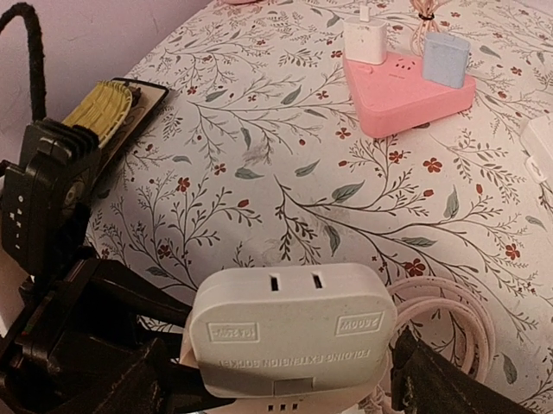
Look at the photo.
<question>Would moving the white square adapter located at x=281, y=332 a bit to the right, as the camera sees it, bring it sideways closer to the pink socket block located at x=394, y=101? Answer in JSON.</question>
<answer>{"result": "yes"}</answer>
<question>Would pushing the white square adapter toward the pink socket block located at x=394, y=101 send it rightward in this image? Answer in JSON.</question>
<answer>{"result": "yes"}</answer>
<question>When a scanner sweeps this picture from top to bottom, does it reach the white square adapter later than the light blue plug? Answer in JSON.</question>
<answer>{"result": "yes"}</answer>
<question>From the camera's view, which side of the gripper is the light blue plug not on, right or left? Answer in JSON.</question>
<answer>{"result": "left"}</answer>
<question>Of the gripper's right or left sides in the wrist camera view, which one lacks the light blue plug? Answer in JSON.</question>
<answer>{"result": "left"}</answer>
